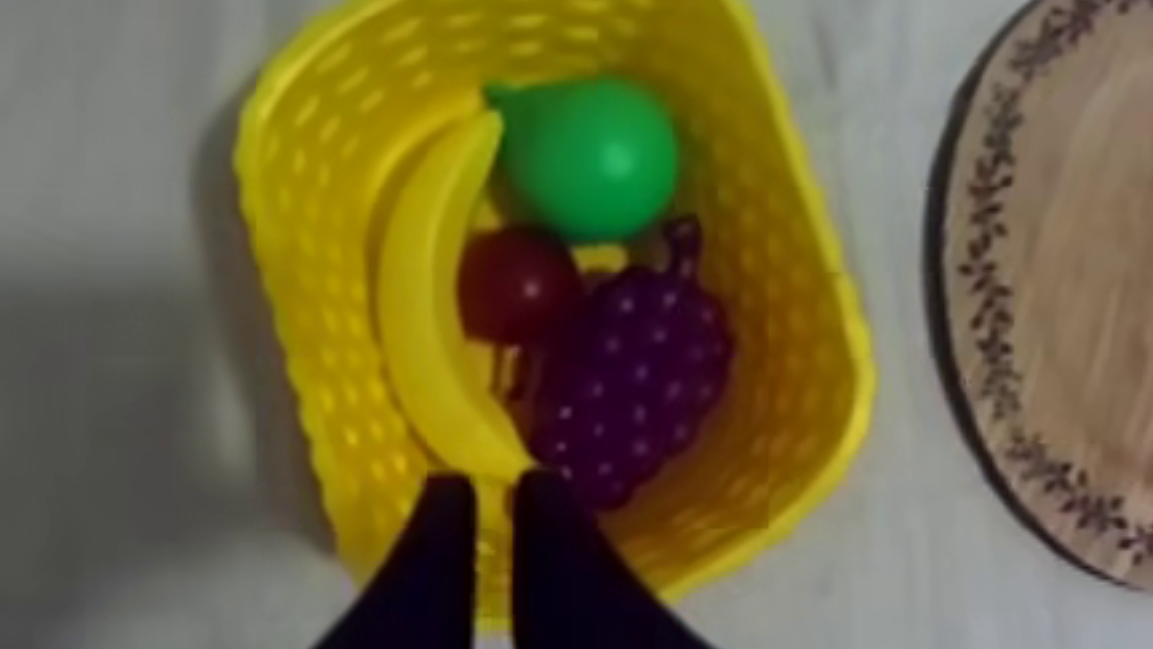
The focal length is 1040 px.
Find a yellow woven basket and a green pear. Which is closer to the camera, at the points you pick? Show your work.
Yellow woven basket: at (745, 76), depth ~ 35.3 cm
Green pear: at (591, 156), depth ~ 39.8 cm
Comparison: 35.3 < 39.8
Closer to the camera: yellow woven basket
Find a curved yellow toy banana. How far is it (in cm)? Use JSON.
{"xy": [441, 303], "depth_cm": 41.4}
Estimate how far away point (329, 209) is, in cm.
40.3
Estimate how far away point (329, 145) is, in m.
0.39
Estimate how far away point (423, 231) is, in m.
0.42
